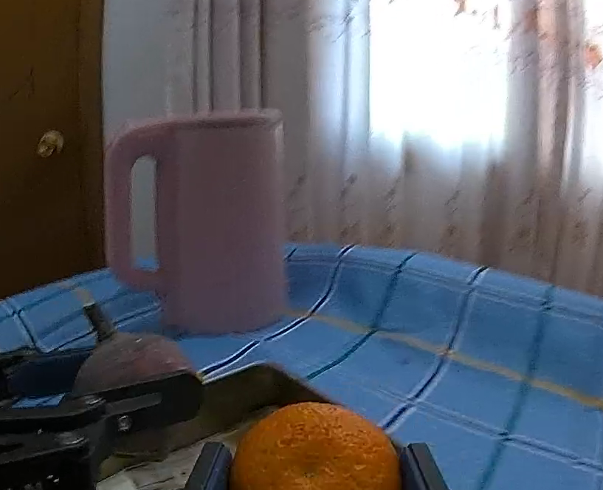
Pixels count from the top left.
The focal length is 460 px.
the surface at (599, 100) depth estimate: 138.3 centimeters
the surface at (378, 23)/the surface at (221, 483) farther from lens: the surface at (378, 23)
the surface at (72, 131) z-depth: 97.0 centimeters
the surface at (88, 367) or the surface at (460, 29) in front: the surface at (88, 367)
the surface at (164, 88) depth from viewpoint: 91.0 centimeters
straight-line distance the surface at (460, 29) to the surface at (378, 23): 28.3 centimeters
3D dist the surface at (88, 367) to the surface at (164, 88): 87.7 centimeters
